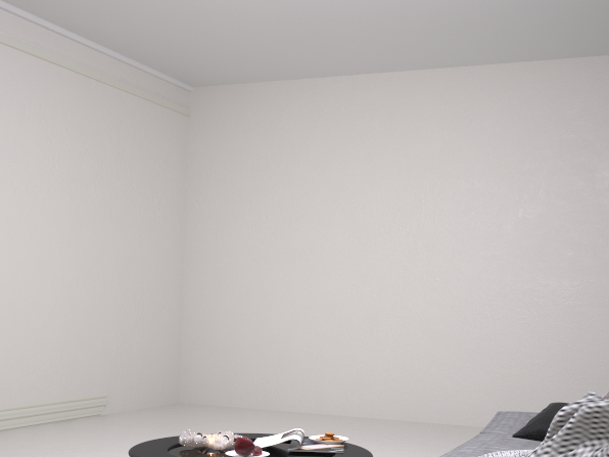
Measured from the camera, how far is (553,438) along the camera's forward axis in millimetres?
1862

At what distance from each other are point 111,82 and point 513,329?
163 inches

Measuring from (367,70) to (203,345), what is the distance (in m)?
3.13

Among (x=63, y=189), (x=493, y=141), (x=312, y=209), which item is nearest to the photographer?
(x=63, y=189)

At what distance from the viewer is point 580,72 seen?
25.6 feet

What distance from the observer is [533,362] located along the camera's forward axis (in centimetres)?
772

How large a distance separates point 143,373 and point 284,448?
5.18 m

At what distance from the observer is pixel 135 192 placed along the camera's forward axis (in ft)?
27.8

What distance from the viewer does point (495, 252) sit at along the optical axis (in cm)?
795

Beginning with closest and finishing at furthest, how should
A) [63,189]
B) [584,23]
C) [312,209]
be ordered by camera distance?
[584,23] < [63,189] < [312,209]

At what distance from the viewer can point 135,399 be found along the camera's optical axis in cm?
842

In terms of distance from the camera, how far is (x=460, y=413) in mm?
7941

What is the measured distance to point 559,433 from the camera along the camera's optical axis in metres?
1.86

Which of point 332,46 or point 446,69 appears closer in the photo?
point 332,46

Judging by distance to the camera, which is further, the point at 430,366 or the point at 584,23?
the point at 430,366

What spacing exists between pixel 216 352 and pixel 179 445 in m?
5.42

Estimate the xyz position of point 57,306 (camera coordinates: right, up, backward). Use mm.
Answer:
(-2027, -640, -7453)

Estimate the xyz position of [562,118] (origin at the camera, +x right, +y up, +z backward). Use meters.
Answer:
(2.22, 0.95, -7.83)

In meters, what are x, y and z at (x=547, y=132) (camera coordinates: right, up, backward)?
(2.10, 0.83, -7.87)

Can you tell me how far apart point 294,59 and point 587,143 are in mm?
2652

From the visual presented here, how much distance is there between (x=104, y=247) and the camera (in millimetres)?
8041

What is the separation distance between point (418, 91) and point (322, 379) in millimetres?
2825

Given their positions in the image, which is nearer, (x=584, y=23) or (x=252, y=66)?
(x=584, y=23)
